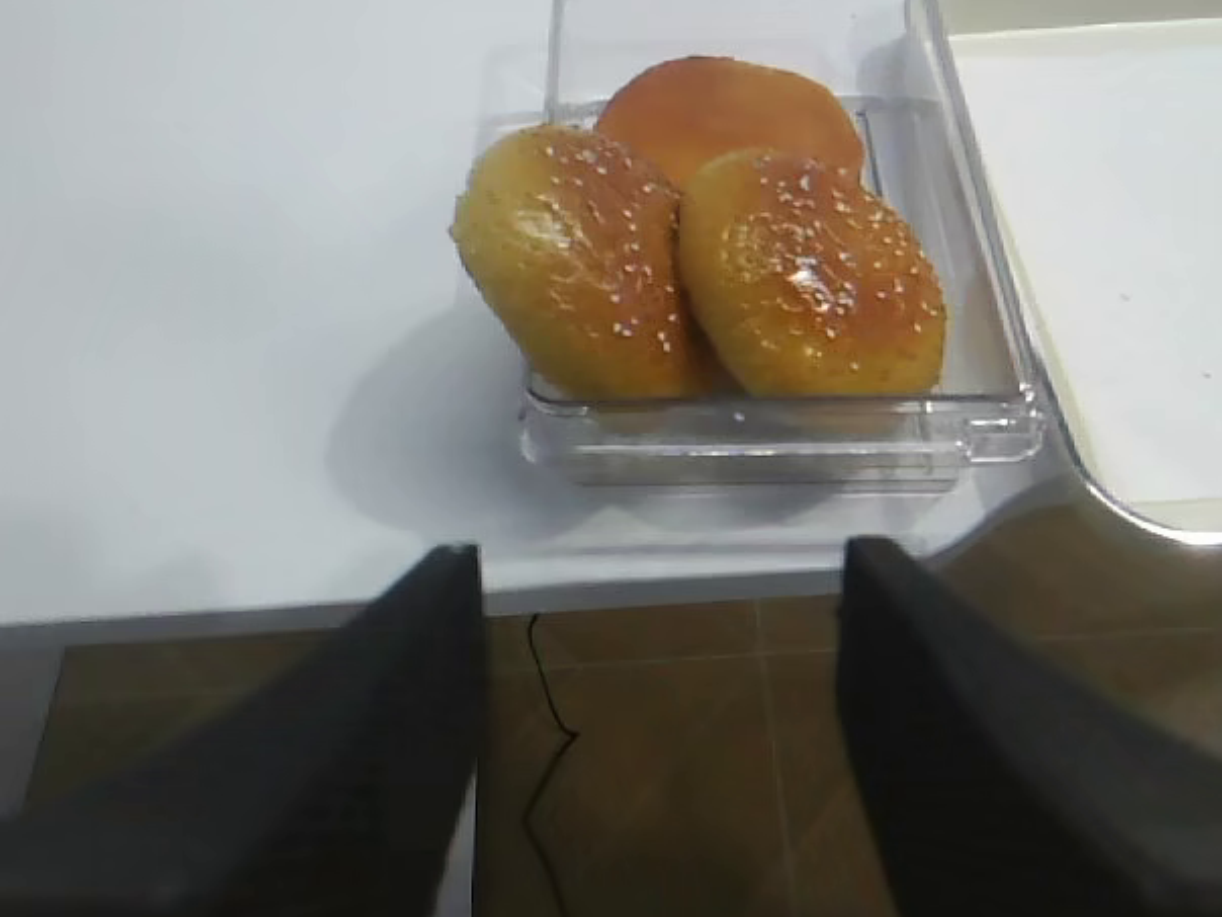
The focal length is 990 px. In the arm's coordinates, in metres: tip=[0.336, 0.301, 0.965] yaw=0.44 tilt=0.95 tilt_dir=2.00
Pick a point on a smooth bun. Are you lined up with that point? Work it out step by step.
Smooth bun: pixel (729, 104)
Spot straight below the gripper: (639, 859)
Offset right in the image ≈ 0.032 m
Offset up in the image ≈ 0.246 m
Image right, in the arm's axes = (cos(yaw), sin(yaw)) = (cos(0.44), sin(0.44)) = (0.905, 0.426)
Image up, in the arm's axes = (-sin(yaw), cos(yaw)) = (-0.426, 0.905)
Move = offset right * image right + offset up * image up = 0.032 * (0.905, 0.426) + 0.246 * (-0.426, 0.905) = (-0.076, 0.236) m
New position = tip + move = (0.336, 0.301) + (-0.076, 0.236) = (0.260, 0.537) m
Distance to move = sqrt((-0.076)^2 + 0.236^2) = 0.248 m
Lined up (within 0.02 m)? 0.248 >= 0.02, so no
